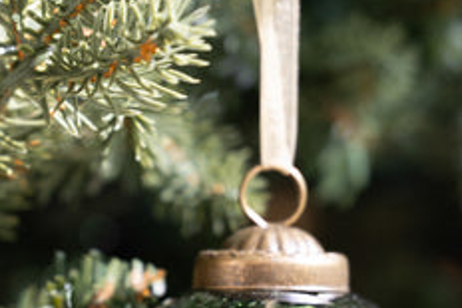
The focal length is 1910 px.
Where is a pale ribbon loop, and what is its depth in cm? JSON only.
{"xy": [277, 10], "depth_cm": 38.2}
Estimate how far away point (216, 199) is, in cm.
41.6
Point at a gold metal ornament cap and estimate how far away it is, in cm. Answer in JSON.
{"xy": [271, 253], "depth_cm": 37.4}
